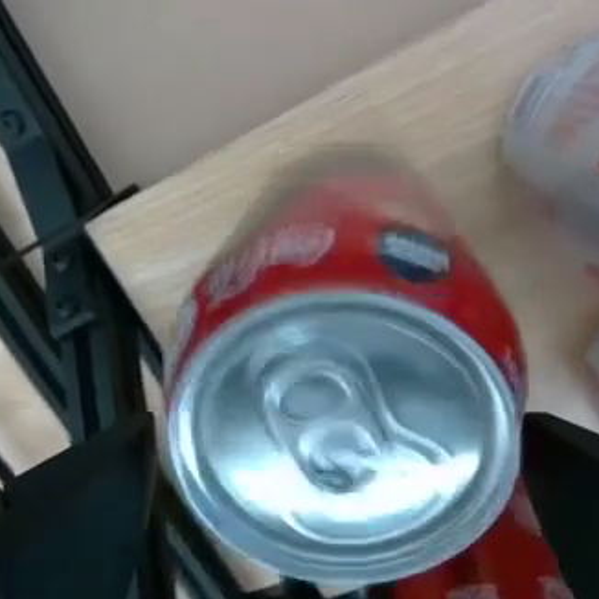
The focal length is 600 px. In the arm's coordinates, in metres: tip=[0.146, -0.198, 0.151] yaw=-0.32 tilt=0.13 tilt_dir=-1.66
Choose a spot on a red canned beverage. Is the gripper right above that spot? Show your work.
Red canned beverage: at (346, 361)
Where the gripper would land: (296, 202)
Error right in the image ≈ -0.001 m
Error up in the image ≈ 0.024 m (measured parallel to the ground, though from here the point appears below the landing spot)
Image right, in the arm's axes = (cos(yaw), sin(yaw)) = (cos(-0.32), sin(-0.32)) = (0.949, -0.315)
Image up, in the arm's axes = (-sin(yaw), cos(yaw)) = (0.315, 0.949)
Move = error right × image right + error up × image up = -0.001 × (0.949, -0.315) + 0.024 × (0.315, 0.949) = (0.007, 0.023) m
New position = tip + move = (0.146, -0.198) + (0.007, 0.023) = (0.153, -0.175) m
Length of the move = √(0.007² + 0.023²) = 0.024 m
Lined up (within 0.02 m)? 0.024 ≥ 0.02, so no
